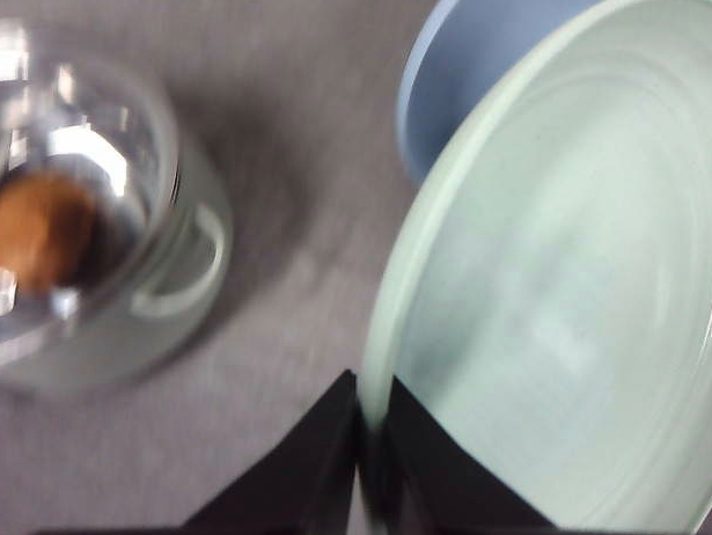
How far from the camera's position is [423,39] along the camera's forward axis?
0.316m

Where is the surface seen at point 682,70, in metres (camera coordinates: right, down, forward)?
(0.093, -0.056, 0.147)

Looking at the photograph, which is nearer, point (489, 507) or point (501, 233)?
point (489, 507)

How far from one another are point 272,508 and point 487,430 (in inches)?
3.94

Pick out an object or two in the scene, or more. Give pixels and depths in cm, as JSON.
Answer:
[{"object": "steamer", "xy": [90, 217], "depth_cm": 39.3}]

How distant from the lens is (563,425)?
175 mm

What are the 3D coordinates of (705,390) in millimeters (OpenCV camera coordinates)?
(136, 48, 202)

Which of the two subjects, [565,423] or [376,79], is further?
[376,79]

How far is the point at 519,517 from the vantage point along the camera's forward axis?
0.069 metres

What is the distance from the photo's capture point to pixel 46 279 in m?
0.359

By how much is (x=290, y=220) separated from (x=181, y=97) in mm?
170

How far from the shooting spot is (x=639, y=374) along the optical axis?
0.626 ft

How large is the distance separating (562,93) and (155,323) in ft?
0.946

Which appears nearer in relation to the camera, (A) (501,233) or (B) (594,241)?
(A) (501,233)

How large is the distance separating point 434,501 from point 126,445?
1.250ft

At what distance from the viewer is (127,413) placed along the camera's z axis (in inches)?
15.81

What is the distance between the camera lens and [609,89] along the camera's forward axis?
14.1cm

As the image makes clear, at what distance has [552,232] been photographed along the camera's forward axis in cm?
15.7
